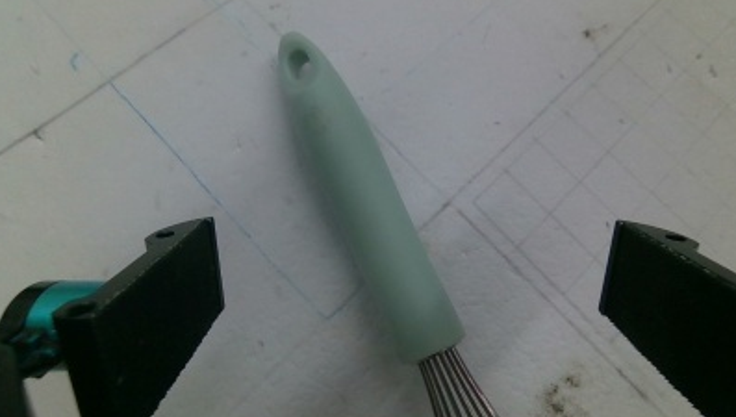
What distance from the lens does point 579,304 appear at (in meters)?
0.149

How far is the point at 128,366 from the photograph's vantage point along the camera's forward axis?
66 mm

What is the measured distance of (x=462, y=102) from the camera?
16.9 cm

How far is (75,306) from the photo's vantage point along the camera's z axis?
6.1 cm

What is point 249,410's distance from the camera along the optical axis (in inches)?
5.23

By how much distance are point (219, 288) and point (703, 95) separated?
0.701 feet

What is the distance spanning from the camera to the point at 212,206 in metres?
0.150

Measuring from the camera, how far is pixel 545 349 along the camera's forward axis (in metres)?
0.144

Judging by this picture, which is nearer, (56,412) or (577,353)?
(56,412)

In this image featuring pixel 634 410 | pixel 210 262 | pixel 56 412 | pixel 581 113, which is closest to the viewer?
pixel 210 262

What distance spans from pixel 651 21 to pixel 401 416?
206 millimetres

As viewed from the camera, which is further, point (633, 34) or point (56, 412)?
point (633, 34)

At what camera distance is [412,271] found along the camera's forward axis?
12.6 centimetres

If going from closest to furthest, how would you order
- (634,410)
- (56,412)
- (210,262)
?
(210,262), (56,412), (634,410)

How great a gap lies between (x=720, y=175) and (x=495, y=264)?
107 mm

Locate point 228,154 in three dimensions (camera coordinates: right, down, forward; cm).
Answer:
(-5.4, -2.1, 15.6)

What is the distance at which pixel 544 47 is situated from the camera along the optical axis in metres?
0.179

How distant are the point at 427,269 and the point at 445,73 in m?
0.090

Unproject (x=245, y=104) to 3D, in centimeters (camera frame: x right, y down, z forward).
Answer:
(-4.9, -4.2, 16.3)

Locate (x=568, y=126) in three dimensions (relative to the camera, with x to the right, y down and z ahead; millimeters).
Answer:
(84, -34, 169)

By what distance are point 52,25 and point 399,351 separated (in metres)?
0.189
